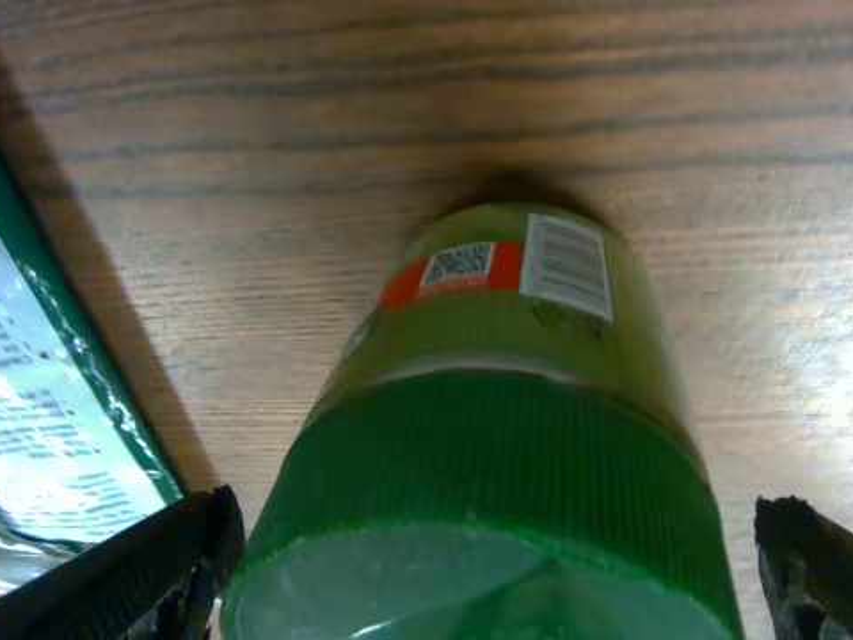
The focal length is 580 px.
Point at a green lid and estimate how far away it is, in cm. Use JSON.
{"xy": [487, 512], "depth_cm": 5.6}
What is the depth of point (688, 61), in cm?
10.7
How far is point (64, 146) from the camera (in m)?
0.13
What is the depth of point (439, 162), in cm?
12.2
